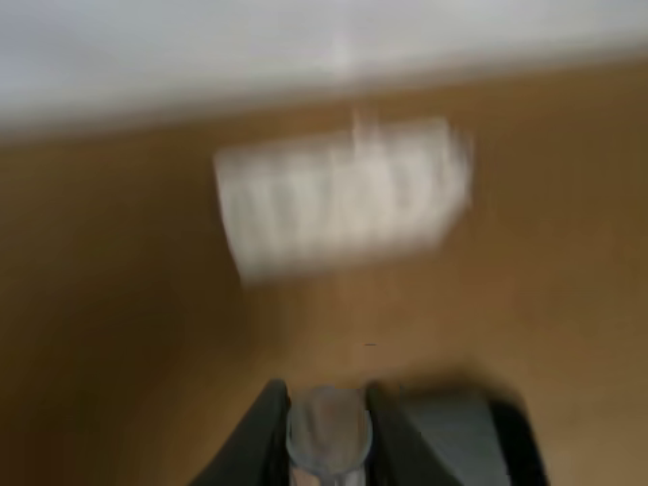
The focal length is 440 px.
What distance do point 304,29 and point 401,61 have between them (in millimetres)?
114

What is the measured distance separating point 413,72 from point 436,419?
0.342 metres

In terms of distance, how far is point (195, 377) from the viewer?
0.351 meters

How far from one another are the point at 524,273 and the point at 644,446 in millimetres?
163

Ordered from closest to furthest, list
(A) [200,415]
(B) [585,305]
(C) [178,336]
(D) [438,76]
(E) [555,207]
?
(A) [200,415], (C) [178,336], (B) [585,305], (E) [555,207], (D) [438,76]

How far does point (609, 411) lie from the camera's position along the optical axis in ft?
1.163

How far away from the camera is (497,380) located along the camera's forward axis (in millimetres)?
361

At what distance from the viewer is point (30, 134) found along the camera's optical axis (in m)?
0.436

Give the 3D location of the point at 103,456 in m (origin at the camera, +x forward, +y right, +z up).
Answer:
(0.325, -0.165, -0.160)

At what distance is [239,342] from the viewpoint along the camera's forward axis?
0.365 m

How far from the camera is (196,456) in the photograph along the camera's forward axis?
0.328m

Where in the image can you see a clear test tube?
[328,435]

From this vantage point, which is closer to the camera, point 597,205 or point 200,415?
point 200,415

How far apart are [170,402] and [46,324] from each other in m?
0.127

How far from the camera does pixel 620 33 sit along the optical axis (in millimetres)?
466

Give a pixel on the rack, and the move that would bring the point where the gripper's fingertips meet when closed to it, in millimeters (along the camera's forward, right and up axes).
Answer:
(342, 196), offset (330, 17, 81)

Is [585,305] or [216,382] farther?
[585,305]

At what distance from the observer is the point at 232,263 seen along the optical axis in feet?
1.290

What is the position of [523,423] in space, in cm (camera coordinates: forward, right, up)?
(30.7, 14.2, -12.8)
